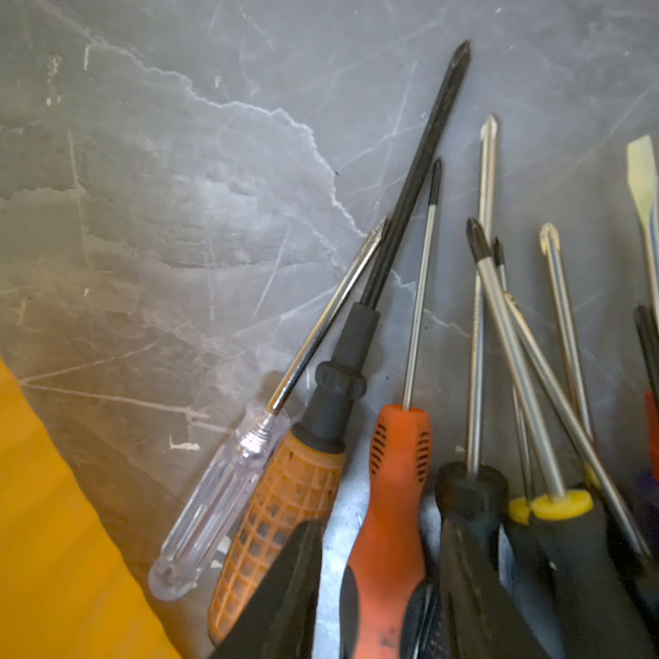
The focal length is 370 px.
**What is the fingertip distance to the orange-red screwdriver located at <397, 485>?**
0.6 inches

